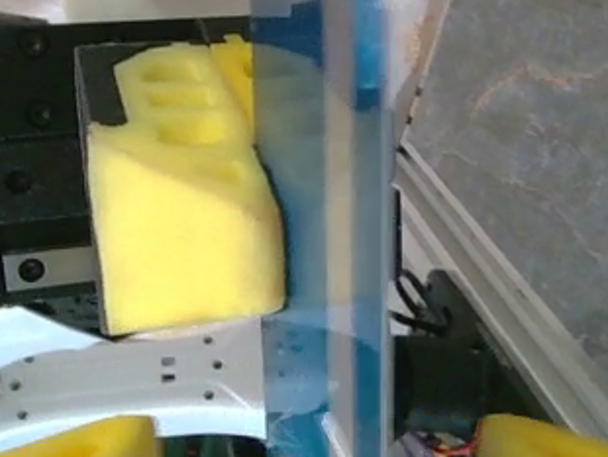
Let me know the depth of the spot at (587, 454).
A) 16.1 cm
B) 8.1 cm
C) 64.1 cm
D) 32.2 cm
B

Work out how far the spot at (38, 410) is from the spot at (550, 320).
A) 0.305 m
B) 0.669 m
A

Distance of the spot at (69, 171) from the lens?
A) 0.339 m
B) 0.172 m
B

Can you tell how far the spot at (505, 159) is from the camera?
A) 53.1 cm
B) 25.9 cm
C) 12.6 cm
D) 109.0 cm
A

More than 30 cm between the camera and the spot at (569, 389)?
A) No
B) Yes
B

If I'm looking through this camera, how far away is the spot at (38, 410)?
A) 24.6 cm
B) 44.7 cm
B

